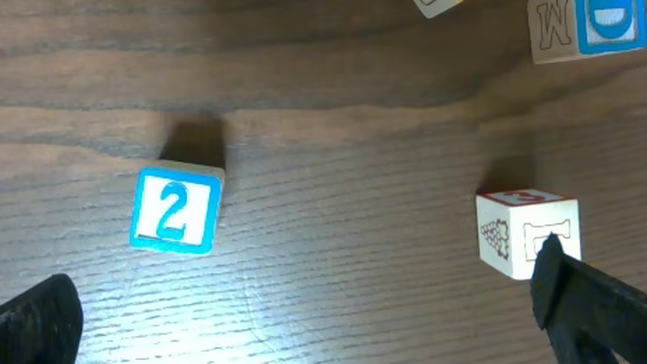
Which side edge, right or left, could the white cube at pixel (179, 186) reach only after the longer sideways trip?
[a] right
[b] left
a
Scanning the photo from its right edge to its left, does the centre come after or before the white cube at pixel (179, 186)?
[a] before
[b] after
a
